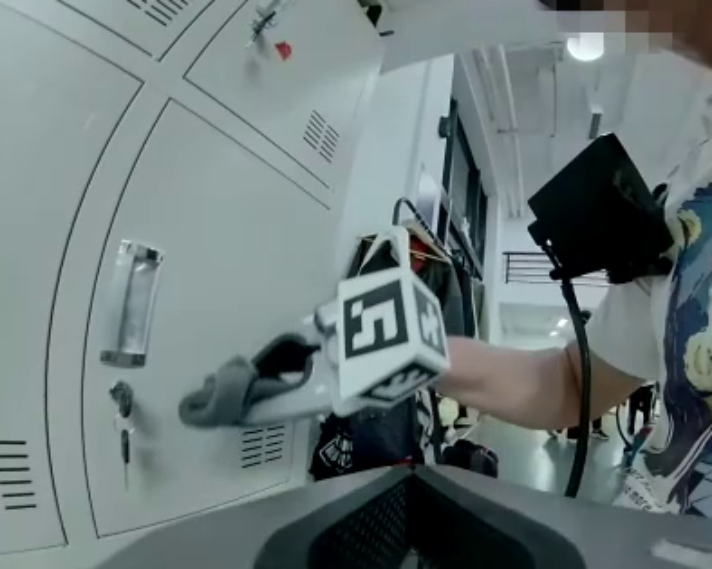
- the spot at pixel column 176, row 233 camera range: 26 cm
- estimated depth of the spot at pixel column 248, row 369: 24 cm
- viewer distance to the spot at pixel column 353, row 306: 21 cm
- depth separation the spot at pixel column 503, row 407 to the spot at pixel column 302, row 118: 13 cm
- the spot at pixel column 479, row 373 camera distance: 26 cm
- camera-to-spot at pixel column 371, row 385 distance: 17 cm
